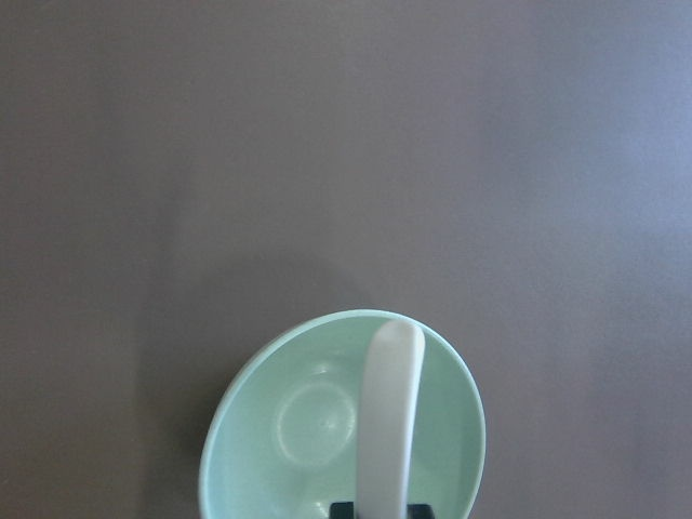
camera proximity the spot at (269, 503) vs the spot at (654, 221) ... the spot at (269, 503)
